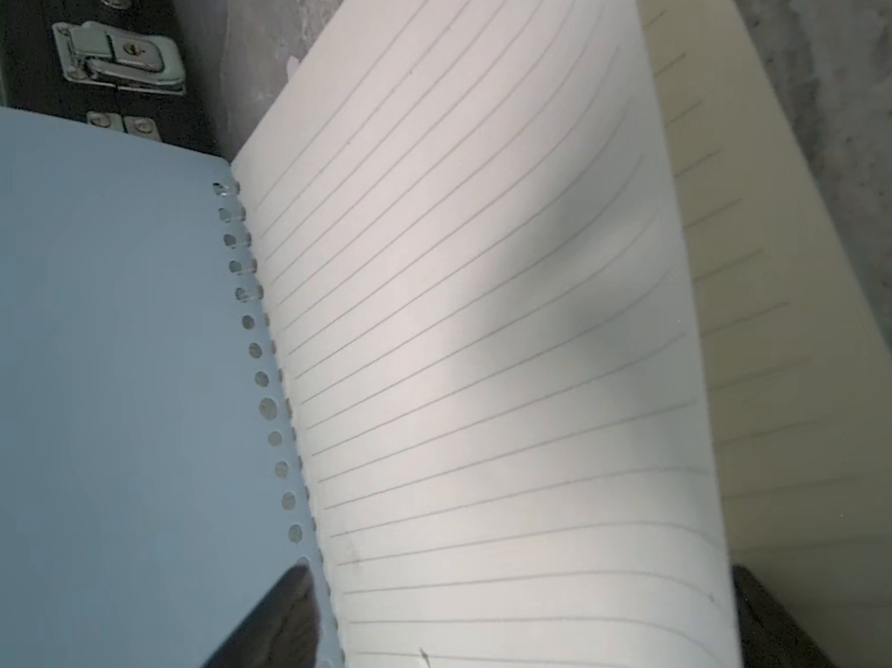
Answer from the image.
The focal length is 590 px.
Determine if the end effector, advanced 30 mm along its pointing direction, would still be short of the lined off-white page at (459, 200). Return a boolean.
true
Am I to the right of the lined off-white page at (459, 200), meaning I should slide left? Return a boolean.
true
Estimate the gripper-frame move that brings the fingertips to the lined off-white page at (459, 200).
left 12 mm, then up 39 mm, then forward 68 mm
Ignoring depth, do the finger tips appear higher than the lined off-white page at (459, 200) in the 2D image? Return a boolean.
false
